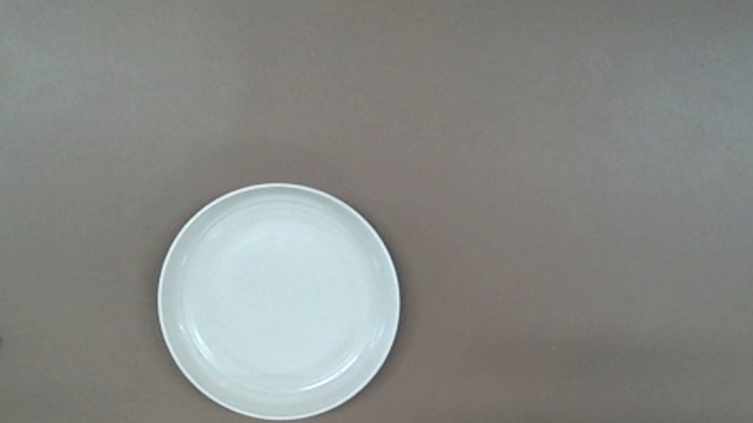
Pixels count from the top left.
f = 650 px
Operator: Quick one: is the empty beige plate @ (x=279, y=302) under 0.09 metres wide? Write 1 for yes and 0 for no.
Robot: 0
